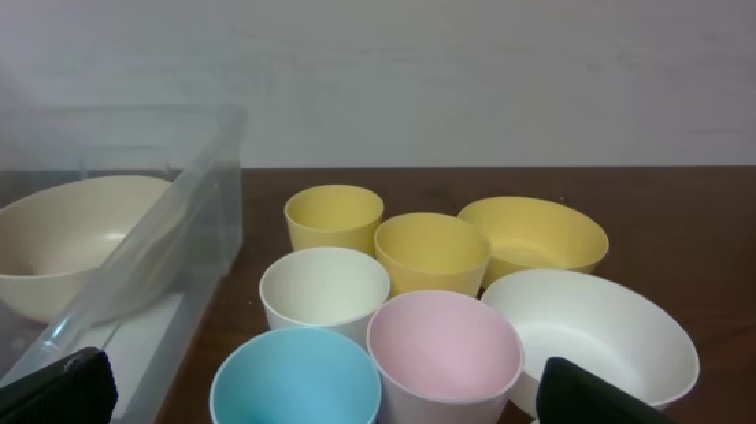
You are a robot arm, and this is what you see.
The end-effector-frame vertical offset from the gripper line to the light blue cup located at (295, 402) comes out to 12.3 cm down.
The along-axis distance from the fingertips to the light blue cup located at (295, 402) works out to 11.5 cm.
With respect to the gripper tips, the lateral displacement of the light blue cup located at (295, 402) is 1.4 cm left.
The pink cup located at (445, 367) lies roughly 19.0 cm from the fingertips.
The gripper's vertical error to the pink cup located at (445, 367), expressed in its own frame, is 11.3 cm down.
